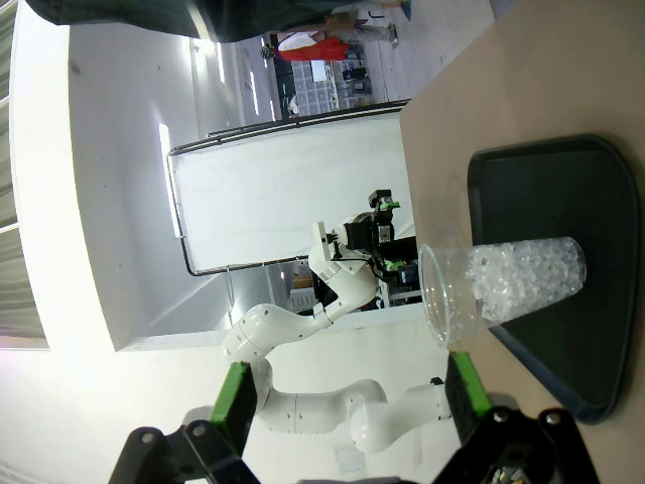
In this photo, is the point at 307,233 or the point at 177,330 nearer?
the point at 307,233

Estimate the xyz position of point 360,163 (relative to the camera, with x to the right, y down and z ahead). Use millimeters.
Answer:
(244, -584, 2288)

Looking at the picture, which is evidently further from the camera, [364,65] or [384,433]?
[364,65]

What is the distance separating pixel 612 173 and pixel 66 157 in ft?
8.24

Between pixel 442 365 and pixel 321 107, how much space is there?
5.61 meters

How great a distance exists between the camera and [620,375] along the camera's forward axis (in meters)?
0.21

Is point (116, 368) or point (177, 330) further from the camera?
point (177, 330)

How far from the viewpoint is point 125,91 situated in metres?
2.44

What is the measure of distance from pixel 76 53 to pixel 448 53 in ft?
8.90

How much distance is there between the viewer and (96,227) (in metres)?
2.04

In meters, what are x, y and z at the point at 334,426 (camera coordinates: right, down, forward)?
(0.029, 0.439, 0.850)

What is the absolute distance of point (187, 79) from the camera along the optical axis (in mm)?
3675

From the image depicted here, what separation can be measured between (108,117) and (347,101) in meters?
4.63

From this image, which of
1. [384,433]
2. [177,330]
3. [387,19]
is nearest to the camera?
[384,433]

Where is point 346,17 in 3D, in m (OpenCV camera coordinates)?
(0.249, -2.505, 3.258)

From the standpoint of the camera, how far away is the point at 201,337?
2.14m

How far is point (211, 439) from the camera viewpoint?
9.3 cm

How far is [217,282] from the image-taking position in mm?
4002

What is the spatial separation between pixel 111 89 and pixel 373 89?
4646mm

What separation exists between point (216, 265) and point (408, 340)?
1.45 m

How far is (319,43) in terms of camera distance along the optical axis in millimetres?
3628

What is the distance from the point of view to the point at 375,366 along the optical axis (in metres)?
1.88

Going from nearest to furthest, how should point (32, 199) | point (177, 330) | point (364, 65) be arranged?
point (32, 199) < point (177, 330) < point (364, 65)
